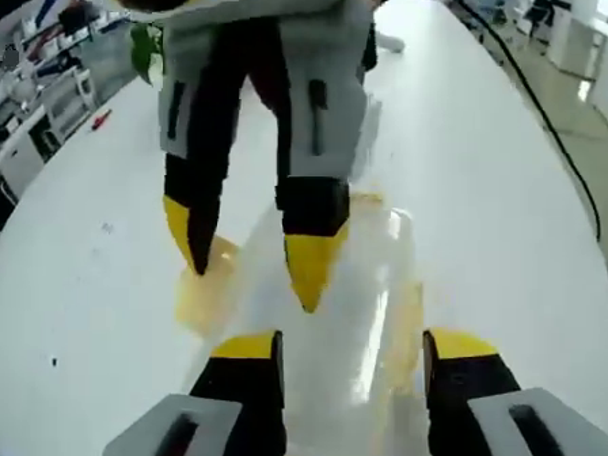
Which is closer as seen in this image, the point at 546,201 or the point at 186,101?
the point at 186,101

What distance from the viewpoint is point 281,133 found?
9.9 centimetres

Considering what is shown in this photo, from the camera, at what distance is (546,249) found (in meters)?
0.202

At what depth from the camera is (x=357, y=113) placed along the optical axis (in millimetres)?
88

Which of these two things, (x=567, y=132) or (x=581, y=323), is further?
(x=567, y=132)

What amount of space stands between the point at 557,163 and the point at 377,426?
0.370 meters

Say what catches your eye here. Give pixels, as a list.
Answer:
- white counter (90, 319)
- yellow latch (205, 292)
- clear food container (325, 308)

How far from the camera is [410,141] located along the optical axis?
12.95 inches

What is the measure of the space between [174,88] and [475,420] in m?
0.162

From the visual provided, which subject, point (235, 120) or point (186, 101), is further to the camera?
point (235, 120)

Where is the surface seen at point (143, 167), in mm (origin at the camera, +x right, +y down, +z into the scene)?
(-267, -88, 410)

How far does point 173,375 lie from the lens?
8.17 inches

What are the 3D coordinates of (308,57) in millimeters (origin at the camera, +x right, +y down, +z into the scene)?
(0, -56, 84)

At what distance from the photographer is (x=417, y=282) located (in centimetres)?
21.8

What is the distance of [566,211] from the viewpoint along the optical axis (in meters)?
0.217

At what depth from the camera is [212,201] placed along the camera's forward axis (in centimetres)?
15.0

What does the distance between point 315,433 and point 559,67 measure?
3.950 m

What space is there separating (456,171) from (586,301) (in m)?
0.204
